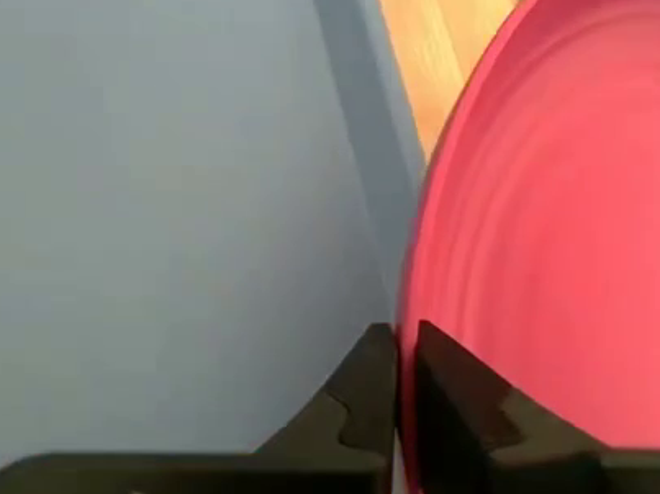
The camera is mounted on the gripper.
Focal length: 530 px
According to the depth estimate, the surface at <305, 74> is 8.6 inches from the camera.
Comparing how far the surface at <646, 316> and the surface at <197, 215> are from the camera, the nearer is the surface at <646, 316>.
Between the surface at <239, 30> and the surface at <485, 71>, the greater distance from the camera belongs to the surface at <239, 30>.
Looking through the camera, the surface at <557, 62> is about 5.1 inches away.
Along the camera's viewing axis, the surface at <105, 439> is 6.2 inches out.
